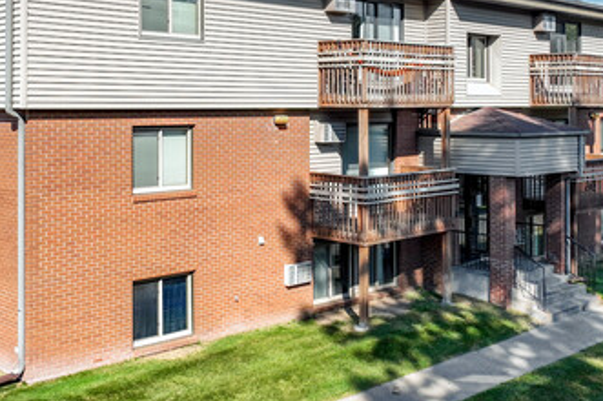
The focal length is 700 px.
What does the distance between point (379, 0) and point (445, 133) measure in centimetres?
356

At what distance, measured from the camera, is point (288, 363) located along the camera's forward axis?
12714mm

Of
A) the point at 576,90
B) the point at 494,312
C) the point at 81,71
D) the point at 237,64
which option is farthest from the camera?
the point at 576,90

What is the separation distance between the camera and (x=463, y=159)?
54.8ft

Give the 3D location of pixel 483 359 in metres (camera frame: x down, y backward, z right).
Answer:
(2.91, -13.46, 3.36)

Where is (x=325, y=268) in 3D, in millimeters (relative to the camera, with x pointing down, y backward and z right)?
(1512, -16023, 520)

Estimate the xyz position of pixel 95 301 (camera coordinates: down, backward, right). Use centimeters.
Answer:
(169, -1186, -349)

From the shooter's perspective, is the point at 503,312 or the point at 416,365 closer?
the point at 416,365

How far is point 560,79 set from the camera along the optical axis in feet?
65.8

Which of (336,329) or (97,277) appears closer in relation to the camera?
(97,277)

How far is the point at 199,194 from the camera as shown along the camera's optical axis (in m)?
13.1

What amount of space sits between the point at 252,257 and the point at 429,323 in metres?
4.13

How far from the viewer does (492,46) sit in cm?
1930

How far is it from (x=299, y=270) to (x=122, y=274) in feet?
13.8

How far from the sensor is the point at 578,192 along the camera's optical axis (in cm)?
1944

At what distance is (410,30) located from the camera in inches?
684

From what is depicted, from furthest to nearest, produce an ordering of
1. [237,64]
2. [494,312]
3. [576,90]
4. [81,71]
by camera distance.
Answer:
[576,90] → [494,312] → [237,64] → [81,71]

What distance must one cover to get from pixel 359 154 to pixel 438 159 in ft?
10.9

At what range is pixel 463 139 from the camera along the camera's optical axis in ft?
54.6

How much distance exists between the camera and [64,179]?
11.3m

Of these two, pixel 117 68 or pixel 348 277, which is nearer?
pixel 117 68

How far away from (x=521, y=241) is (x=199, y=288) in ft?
33.6

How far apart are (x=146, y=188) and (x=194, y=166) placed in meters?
1.04
